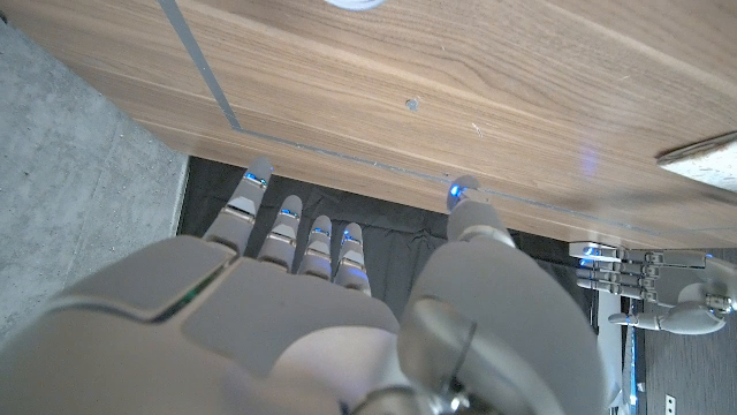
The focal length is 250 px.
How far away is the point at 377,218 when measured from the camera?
0.87 m

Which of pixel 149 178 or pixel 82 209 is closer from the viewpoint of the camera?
pixel 82 209

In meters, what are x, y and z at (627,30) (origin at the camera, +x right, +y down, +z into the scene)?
(0.196, -0.126, 0.190)

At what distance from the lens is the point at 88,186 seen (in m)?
0.44

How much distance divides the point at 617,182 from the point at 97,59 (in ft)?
2.60

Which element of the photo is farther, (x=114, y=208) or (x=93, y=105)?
(x=114, y=208)

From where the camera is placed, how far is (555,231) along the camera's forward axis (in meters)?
0.79

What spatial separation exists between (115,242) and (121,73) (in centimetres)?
31.8

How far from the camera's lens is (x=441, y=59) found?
24.4 centimetres

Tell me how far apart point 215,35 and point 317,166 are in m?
0.34

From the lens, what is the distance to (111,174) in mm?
475

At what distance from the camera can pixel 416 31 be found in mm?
221

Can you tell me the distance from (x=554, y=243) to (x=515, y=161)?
783 millimetres

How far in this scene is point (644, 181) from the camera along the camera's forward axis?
0.40 meters

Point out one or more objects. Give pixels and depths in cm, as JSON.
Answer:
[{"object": "counter", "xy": [461, 105], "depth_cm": 30.2}]

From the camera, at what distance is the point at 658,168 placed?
0.36 metres

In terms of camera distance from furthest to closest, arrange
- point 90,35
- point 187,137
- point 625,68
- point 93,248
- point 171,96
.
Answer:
point 187,137, point 93,248, point 171,96, point 90,35, point 625,68

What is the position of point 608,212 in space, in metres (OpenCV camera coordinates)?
(0.545, -0.002, 0.567)
